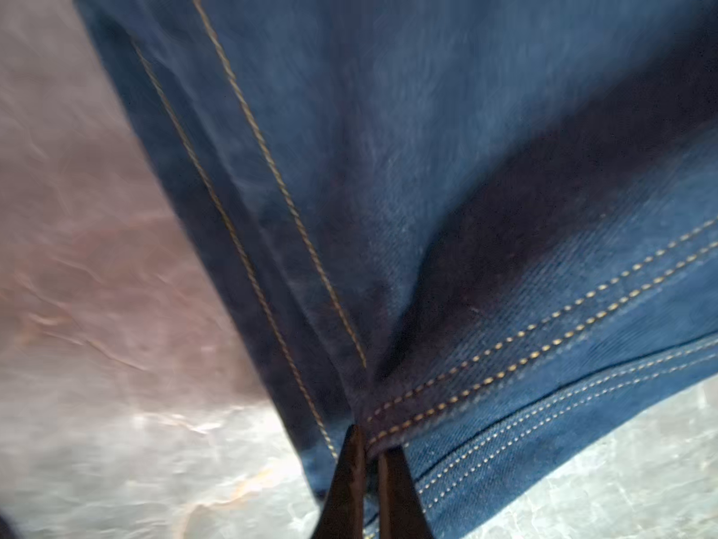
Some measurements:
In camera coordinates, the surface at (136, 133) has a depth of 4.6 in.
In camera coordinates, the surface at (265, 351) has a depth of 5.0 in.
In camera coordinates, the surface at (218, 360) has a depth of 5.0 in.
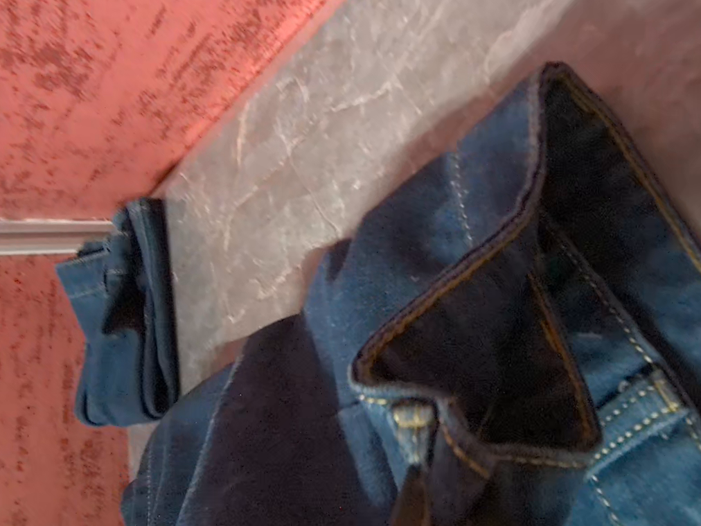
In camera coordinates, the surface at (644, 69) has a depth of 5.1 in.
In camera coordinates, the surface at (9, 159) has a depth of 20.1 in.
In camera coordinates, the surface at (311, 244) has a depth of 11.8 in.
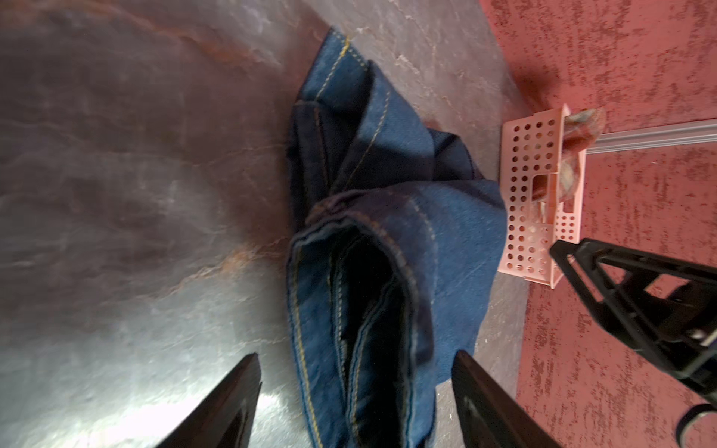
In camera coordinates, the surface at (199, 249) has a depth of 5.0 in.
In camera coordinates, the surface at (280, 227) has a depth of 6.1 in.
In camera coordinates, the surface at (120, 120) has a depth of 4.1 in.
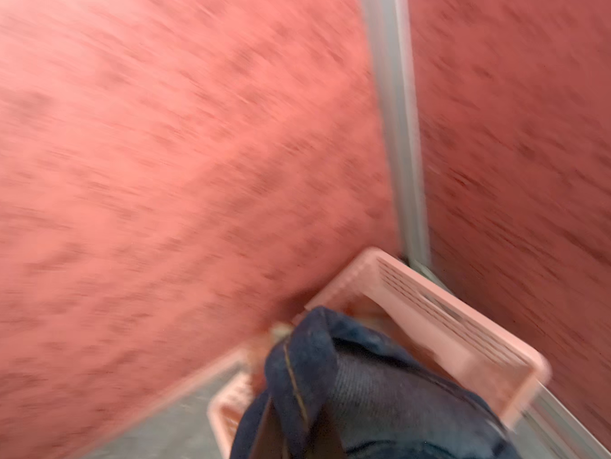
In camera coordinates, the surface at (314, 78) has a depth of 14.4 in.
In camera coordinates, the surface at (113, 71) has a depth of 11.0 in.
In camera coordinates, the surface at (411, 287) has a depth of 18.9 in.
